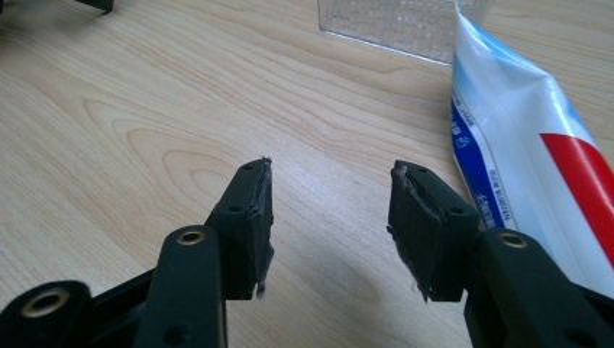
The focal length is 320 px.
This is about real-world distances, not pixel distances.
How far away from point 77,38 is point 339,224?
242 mm

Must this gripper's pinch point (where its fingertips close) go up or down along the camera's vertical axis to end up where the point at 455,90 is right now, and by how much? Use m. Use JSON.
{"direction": "up", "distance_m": 0.045}

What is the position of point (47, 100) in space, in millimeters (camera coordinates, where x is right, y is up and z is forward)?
(-163, 46, 196)

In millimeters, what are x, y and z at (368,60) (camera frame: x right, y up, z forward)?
(40, 73, 201)

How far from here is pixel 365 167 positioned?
6.12 inches

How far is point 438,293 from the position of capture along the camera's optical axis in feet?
0.253

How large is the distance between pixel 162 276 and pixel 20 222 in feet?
0.465

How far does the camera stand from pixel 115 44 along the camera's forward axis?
0.227 m

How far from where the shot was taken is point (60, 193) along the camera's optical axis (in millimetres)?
156

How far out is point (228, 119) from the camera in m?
0.179

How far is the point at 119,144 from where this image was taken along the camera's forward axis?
0.172 metres

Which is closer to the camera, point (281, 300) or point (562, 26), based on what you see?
point (281, 300)

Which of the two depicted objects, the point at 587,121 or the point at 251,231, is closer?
the point at 251,231

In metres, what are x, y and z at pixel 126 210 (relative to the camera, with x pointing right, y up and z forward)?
(-0.085, -0.018, 0.148)

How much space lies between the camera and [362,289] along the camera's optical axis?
12.4cm

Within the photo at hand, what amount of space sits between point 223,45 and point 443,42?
0.143 m

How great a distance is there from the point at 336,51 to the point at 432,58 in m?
0.060

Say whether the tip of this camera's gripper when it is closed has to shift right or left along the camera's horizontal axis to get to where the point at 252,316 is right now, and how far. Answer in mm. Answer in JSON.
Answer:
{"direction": "left", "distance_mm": 29}

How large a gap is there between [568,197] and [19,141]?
0.860ft

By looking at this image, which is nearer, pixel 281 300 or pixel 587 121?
pixel 281 300

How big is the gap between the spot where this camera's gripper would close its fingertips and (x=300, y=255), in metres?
0.036

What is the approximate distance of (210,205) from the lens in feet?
0.485

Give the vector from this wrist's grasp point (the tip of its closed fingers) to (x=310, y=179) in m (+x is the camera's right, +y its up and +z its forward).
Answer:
(-0.007, 0.004, 0.041)

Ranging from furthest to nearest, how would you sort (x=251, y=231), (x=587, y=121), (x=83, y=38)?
(x=83, y=38), (x=587, y=121), (x=251, y=231)

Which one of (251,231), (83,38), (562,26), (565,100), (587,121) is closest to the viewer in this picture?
(251,231)

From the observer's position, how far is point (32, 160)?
0.170 meters

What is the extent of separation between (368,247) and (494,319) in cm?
7.3
